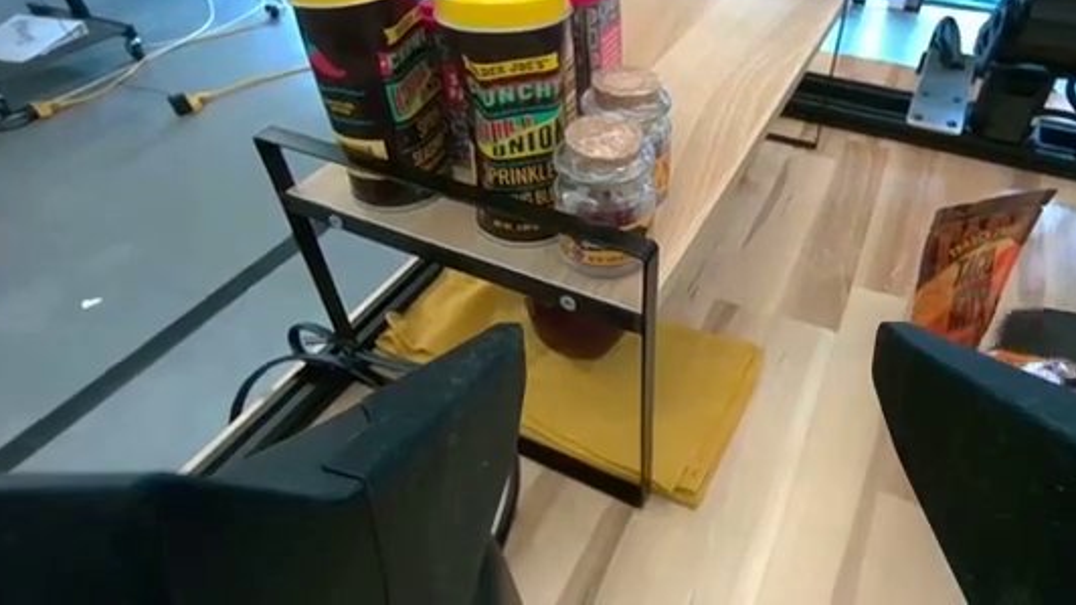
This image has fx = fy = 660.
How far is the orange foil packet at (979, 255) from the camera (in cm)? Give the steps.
Physical size ≈ 5.6 cm
Endpoints: (930, 230), (1009, 270)
Size in the image = sqrt((1009 - 930)^2 + (270 - 230)^2) = 89 px
Distance from the camera = focal length * physical size / size in the image = 660 * 5.6 / 89 = 41.5 cm
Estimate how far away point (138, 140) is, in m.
2.134
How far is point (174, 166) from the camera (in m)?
2.014
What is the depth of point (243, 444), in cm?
37.1
